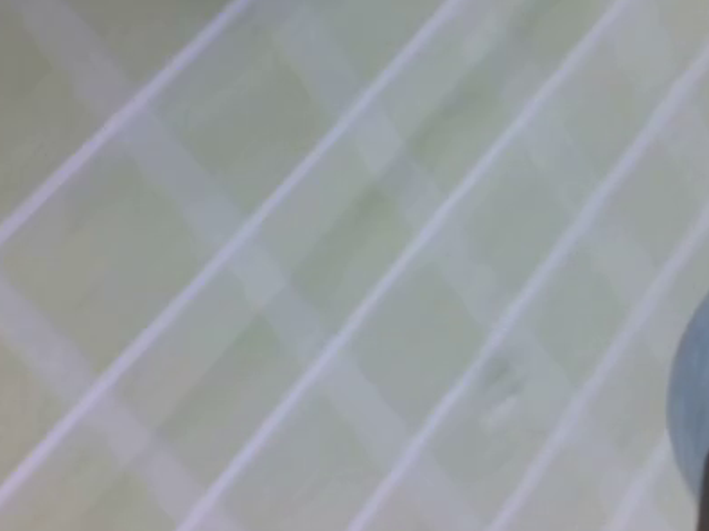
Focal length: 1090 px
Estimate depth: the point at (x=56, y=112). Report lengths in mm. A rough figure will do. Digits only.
251
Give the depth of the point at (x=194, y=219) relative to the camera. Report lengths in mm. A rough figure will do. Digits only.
270
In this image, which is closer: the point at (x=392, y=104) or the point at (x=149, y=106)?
point at (x=149, y=106)
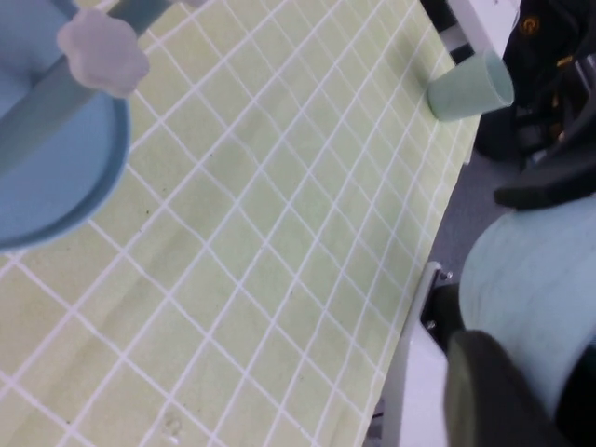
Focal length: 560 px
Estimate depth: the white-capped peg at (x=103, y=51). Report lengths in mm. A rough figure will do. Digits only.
210
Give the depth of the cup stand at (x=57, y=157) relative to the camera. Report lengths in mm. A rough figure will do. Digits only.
335
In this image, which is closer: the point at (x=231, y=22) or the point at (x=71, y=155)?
point at (x=71, y=155)
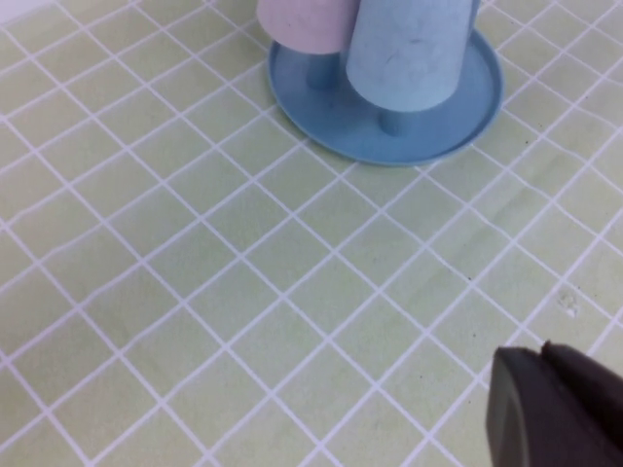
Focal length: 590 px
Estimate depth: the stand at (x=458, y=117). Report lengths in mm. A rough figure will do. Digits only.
470
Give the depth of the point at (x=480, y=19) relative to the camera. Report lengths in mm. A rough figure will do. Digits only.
537
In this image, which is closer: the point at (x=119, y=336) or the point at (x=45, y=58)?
point at (x=119, y=336)
